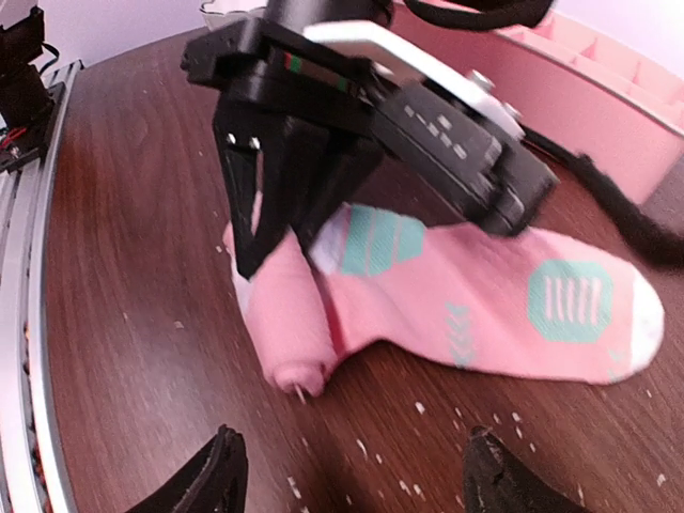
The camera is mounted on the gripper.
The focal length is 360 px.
Which horizontal direction, as seen in the wrist camera image, should the pink sock near (x=540, y=305) be moved so it's aligned with the gripper?
=> left
If the gripper wants to steer clear of the pink tray near (x=583, y=88), which way should it move laterally?
=> left
In the image, should the pink sock near (x=540, y=305) move up or down to reach the pink tray near (x=583, y=88)?
=> up
